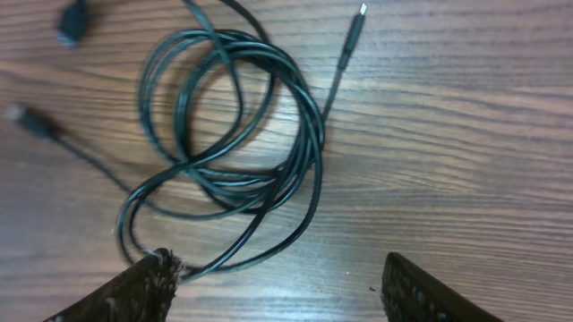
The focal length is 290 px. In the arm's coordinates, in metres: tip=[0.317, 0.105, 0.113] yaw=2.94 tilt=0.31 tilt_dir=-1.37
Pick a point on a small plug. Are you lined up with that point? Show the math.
Small plug: pixel (72, 25)
Going straight down, the gripper lands at: (305, 183)
Error right in the image ≈ -0.167 m
Error up in the image ≈ 0.113 m
Image right, in the arm's axes = (cos(yaw), sin(yaw)) = (cos(2.94), sin(2.94)) = (-0.980, 0.200)
Image up, in the arm's axes = (-sin(yaw), cos(yaw)) = (-0.200, -0.980)
Move = error right · image right + error up · image up = -0.167 · (-0.980, 0.200) + 0.113 · (-0.200, -0.980) = (0.141, -0.144) m
Target = tip + move = (0.317, 0.105) + (0.141, -0.144) = (0.458, -0.039) m
Distance to move = √(0.141² + (-0.144)²) = 0.202 m
Lined up (within 0.02 m)? 0.202 ≥ 0.02, so no
